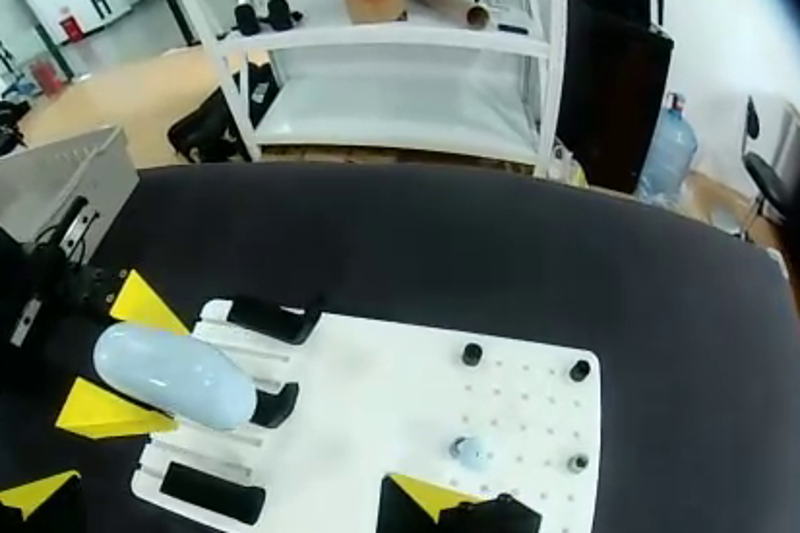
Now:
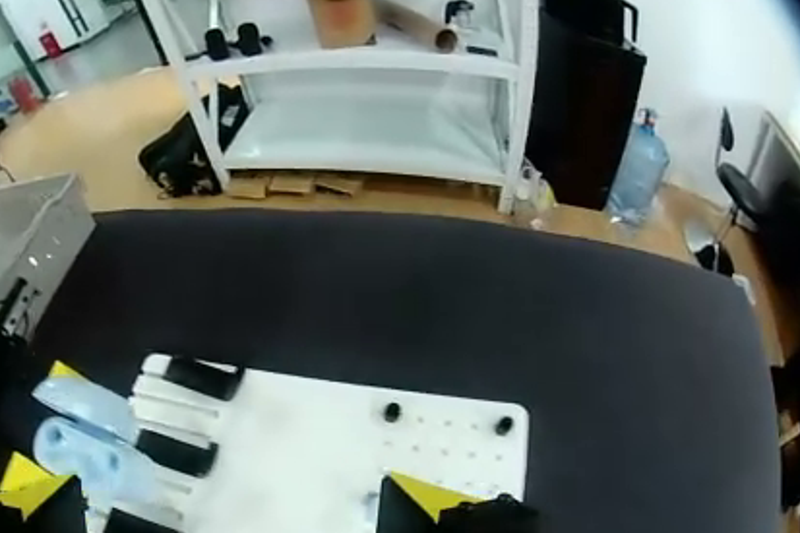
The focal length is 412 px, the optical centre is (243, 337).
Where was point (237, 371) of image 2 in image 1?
[307, 314]
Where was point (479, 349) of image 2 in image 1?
[548, 297]
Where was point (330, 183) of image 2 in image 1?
[363, 158]
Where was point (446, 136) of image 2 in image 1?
[477, 114]
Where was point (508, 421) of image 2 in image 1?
[585, 366]
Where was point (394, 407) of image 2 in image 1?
[475, 350]
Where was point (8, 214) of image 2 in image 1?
[47, 170]
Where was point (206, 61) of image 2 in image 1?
[237, 36]
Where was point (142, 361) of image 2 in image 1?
[201, 307]
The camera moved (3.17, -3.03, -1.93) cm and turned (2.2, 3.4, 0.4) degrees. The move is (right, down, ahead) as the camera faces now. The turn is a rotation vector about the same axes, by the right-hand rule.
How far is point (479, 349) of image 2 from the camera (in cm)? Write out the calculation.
Same point in image 1: (548, 297)
Lens distortion: too large to triangulate
Depth ≈ 27.2 cm
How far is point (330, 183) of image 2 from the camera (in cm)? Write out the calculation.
Same point in image 1: (363, 158)
Lens distortion: too large to triangulate
Depth ≈ 143.6 cm
